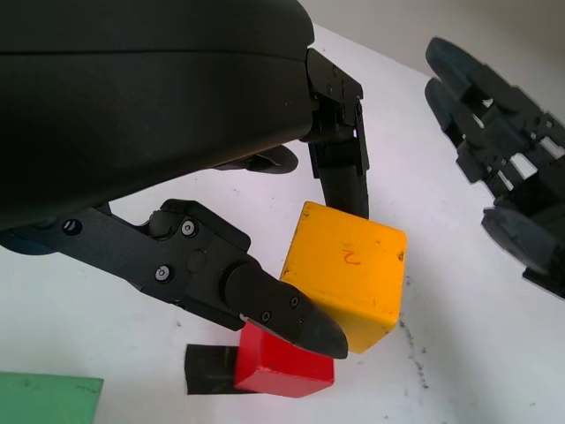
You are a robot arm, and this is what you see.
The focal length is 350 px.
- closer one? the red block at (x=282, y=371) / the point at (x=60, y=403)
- The point at (x=60, y=403)
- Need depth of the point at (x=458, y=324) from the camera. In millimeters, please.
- 336 mm
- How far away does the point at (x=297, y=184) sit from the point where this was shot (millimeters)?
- 336 mm
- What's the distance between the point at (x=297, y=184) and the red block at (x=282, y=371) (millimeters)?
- 192 mm
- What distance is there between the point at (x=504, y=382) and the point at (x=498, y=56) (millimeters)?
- 635 mm
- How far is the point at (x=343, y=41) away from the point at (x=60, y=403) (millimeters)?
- 624 mm
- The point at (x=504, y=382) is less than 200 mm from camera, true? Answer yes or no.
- No
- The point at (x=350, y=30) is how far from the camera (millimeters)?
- 604 mm
